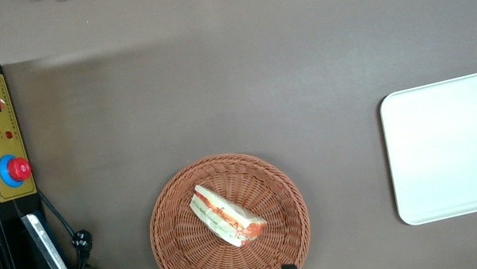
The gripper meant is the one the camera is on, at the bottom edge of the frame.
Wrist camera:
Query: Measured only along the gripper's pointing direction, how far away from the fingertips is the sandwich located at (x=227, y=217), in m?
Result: 0.338 meters in the pointing direction.
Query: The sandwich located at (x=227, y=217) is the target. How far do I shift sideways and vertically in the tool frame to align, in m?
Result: It's 0.007 meters to the right and 0.089 meters down in the gripper's frame.
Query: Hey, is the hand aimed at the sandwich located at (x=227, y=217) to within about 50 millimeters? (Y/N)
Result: N.
